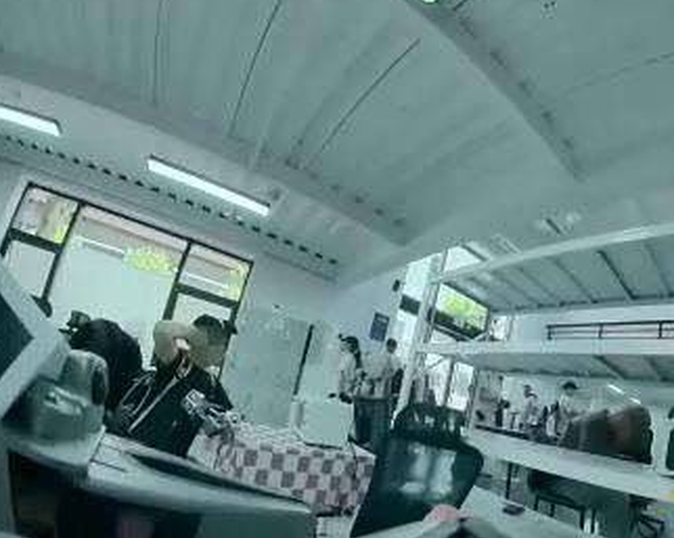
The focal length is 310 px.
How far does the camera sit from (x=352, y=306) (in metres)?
4.98

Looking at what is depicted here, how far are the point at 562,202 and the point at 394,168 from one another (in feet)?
4.45

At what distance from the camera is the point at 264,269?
15.521ft

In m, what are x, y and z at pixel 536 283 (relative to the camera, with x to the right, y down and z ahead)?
(0.970, 0.028, 1.369)

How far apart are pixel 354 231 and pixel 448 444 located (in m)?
3.14

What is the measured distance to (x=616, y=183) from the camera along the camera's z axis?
4.847 feet

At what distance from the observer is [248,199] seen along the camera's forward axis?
3.19 meters

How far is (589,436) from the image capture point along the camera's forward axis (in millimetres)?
1167

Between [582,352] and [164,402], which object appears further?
[164,402]

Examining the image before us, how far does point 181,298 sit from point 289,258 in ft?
5.17

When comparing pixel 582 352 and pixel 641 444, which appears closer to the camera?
pixel 582 352

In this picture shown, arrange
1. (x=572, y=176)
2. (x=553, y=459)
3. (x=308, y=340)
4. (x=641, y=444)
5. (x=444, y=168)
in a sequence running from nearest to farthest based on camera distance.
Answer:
(x=553, y=459), (x=641, y=444), (x=572, y=176), (x=444, y=168), (x=308, y=340)

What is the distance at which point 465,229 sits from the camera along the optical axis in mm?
2649

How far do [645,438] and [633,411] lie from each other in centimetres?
18.1

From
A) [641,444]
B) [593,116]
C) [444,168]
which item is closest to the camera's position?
[641,444]

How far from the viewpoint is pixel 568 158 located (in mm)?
1689

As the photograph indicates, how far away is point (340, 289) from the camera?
496.8cm

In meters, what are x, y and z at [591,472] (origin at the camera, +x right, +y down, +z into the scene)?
(0.694, 0.557, 0.564)

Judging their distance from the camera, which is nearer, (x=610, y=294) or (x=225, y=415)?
(x=610, y=294)

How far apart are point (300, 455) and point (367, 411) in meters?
2.30

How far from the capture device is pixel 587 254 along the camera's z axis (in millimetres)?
985

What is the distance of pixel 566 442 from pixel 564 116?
199.7cm

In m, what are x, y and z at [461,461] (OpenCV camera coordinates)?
(0.434, 0.720, 0.974)
